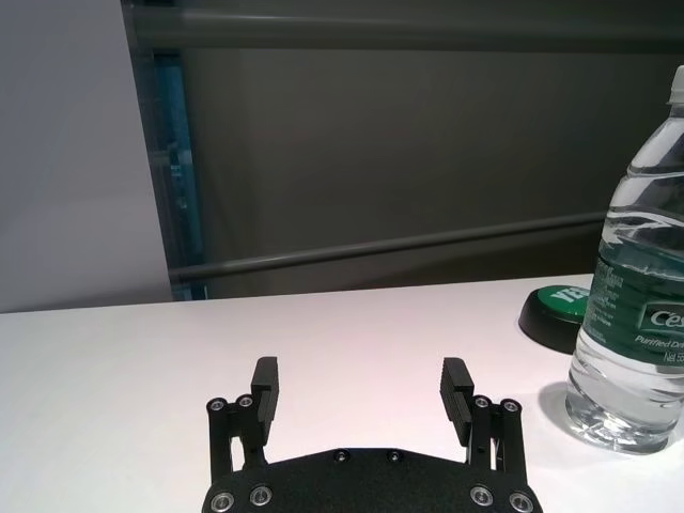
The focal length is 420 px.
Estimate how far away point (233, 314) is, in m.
0.44
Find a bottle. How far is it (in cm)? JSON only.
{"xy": [625, 382], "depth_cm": 25.1}
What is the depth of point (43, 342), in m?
0.40
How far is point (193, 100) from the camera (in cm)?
77.7
